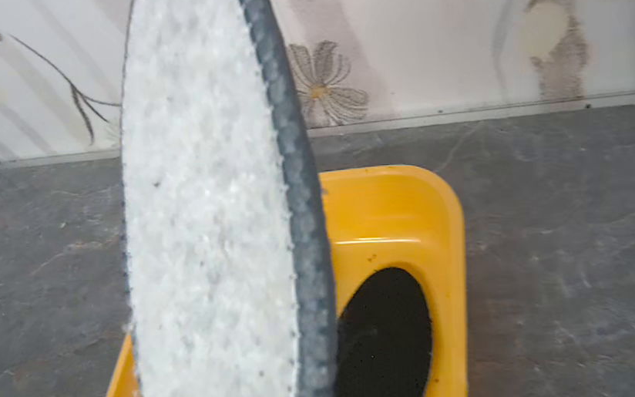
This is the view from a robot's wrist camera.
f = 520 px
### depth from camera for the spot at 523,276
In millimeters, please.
Around 376 millimeters.

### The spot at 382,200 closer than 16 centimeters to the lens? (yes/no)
No

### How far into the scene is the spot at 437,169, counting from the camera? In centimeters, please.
Close to 45.4 centimeters.

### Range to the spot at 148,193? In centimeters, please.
The depth is 15.6 centimeters.

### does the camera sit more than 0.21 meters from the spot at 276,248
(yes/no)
No

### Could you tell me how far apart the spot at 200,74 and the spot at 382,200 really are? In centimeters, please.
Somewhere around 28.0 centimeters.

